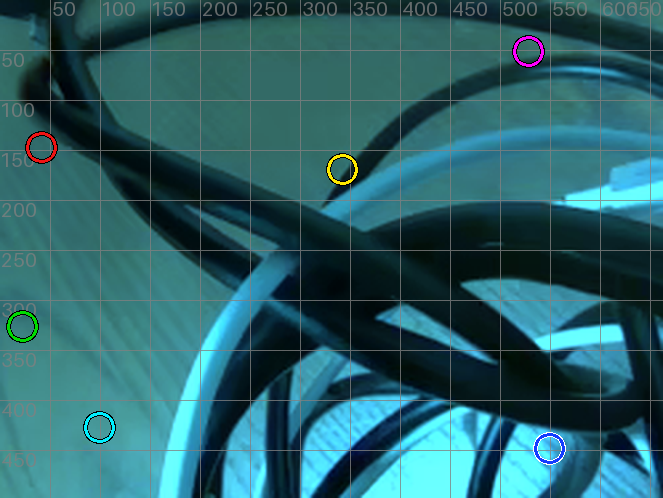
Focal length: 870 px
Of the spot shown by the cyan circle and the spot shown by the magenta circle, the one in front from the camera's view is the spot shown by the magenta circle.
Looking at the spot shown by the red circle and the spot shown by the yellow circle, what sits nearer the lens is the spot shown by the yellow circle.
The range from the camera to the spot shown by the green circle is 38.2 cm.
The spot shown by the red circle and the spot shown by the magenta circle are 22.3 cm apart.
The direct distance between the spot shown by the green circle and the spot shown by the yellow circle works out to 17.8 cm.
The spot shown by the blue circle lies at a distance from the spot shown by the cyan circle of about 18.2 cm.
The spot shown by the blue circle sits 25.3 cm from the camera.
